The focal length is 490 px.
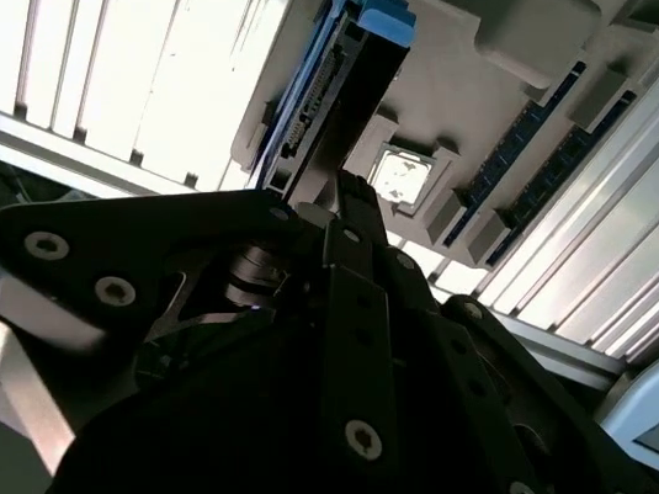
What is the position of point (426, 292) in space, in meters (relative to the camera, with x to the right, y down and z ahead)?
(0.024, 0.011, 0.121)

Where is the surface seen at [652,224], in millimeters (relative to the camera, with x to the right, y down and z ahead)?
(238, -16, 368)

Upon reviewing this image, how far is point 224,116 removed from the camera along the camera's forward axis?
12.48 inches

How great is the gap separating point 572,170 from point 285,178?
8.45 inches

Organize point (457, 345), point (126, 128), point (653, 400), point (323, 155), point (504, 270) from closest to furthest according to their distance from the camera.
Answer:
point (457, 345), point (323, 155), point (126, 128), point (504, 270), point (653, 400)

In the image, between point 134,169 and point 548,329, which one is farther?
point 548,329

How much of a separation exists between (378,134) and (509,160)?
8.2 cm

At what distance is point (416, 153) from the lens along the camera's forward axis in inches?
12.43

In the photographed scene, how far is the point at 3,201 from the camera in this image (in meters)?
1.263

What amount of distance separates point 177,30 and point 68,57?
73 millimetres

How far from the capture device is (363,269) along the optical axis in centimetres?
11.2

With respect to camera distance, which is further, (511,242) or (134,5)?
(511,242)

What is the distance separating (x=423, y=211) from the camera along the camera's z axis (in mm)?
336

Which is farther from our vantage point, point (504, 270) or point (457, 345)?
point (504, 270)

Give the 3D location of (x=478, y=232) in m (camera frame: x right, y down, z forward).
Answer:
(0.107, -0.011, 0.355)

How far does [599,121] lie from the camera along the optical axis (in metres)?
0.293

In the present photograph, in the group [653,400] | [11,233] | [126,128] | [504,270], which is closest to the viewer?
[11,233]

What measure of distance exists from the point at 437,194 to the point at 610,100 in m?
0.114

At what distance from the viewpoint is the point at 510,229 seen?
0.332 meters

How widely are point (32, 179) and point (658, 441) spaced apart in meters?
1.374

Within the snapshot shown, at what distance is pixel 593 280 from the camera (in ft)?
1.293

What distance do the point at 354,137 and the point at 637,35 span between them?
0.211 metres

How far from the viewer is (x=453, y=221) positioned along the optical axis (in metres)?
0.326
